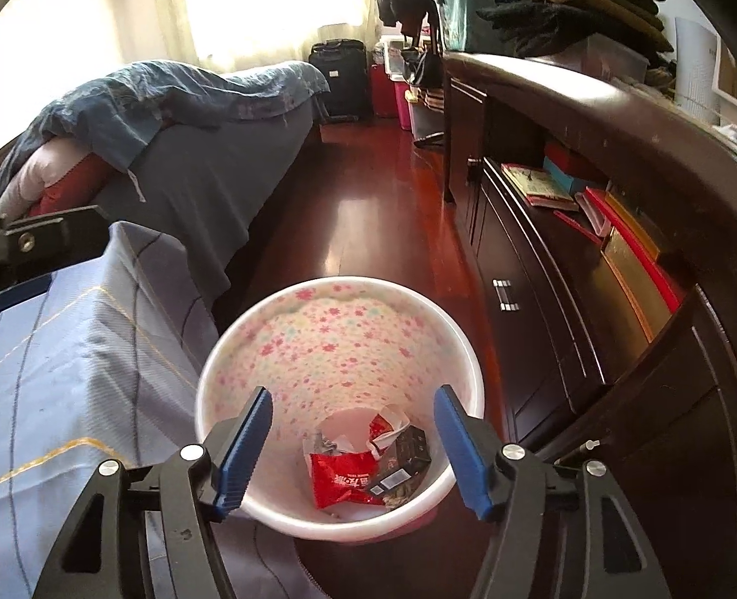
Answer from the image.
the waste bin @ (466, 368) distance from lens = 21 cm.
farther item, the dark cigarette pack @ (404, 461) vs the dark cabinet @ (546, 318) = The dark cabinet.
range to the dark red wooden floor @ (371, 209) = 122 cm.
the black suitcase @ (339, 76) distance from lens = 194 cm.
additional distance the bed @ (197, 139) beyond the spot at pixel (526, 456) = 50 cm.
